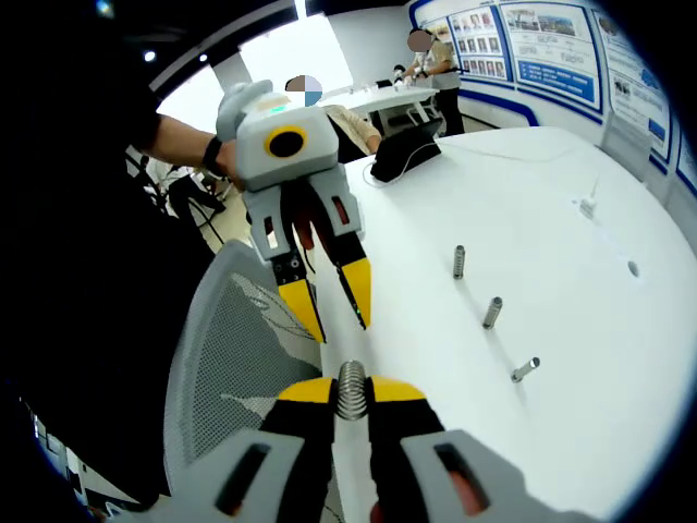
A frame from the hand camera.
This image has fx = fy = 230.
[request] What depth does the camera see the point at (247,165) at?
[reply] 133 mm
[request] What depth does the camera see the point at (463,110) at?
[reply] 2689 mm
[request] What depth does the camera see the point at (276,213) at?
[reply] 163 mm
[request] What depth does the camera see the point at (428,320) at?
[reply] 286 mm
[request] What depth does the camera see the point at (476,177) at?
[reply] 458 mm
[request] What depth does the camera see the point at (180,156) at?
[reply] 211 mm
